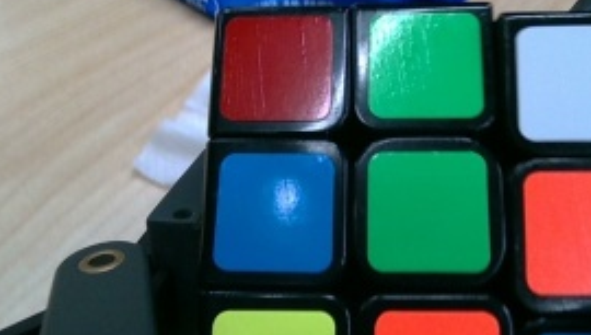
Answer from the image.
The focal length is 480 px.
viewer distance to the cube located at (430, 215):
6.6 centimeters
closer: point (136, 213) or point (541, 296):
point (541, 296)
farther item, point (38, 141) vs point (500, 248):
point (38, 141)
